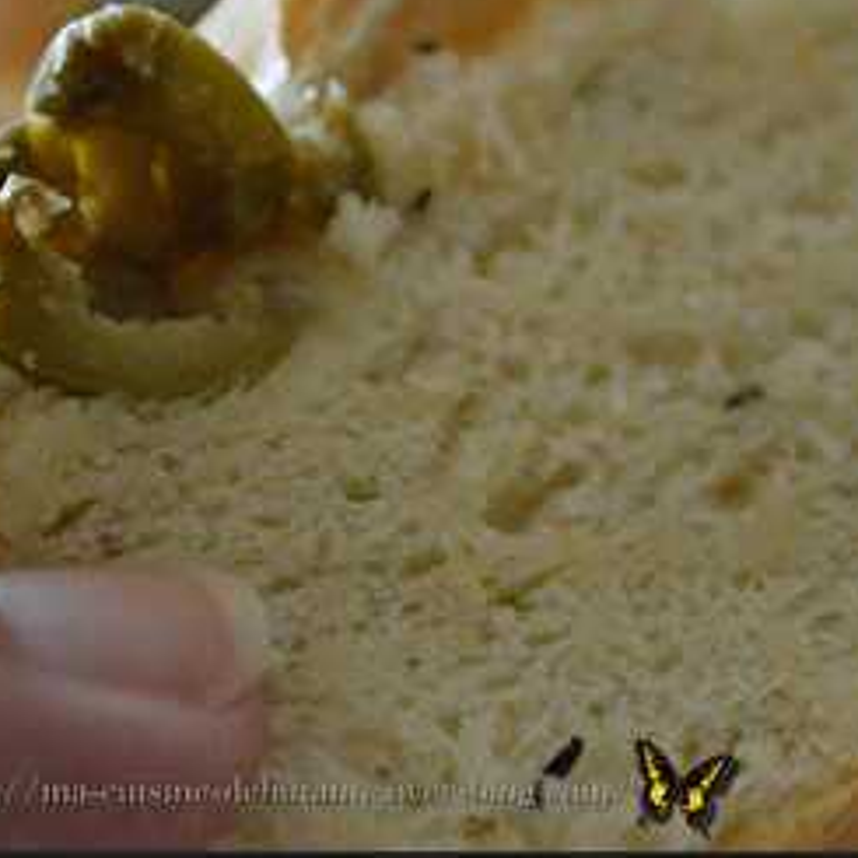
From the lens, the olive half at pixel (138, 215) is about 6.0 inches away.
